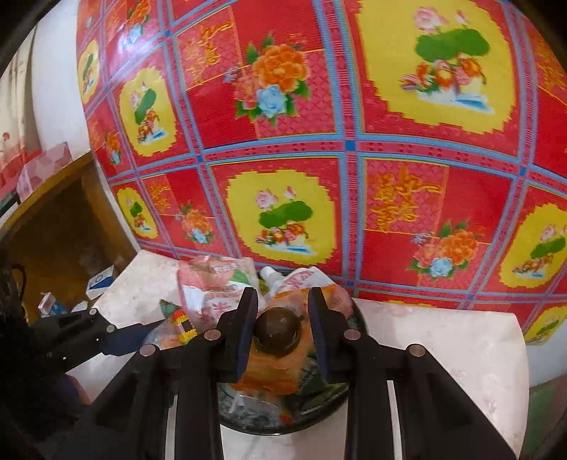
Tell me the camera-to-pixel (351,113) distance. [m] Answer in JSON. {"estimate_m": 0.126}
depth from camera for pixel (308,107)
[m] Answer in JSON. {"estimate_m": 0.135}
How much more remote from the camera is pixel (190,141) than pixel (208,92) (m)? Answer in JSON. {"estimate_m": 0.041}
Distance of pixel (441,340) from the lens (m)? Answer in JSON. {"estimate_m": 0.148}
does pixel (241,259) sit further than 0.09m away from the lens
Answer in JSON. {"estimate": true}
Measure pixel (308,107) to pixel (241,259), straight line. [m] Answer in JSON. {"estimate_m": 0.141}
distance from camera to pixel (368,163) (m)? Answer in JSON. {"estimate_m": 0.144}
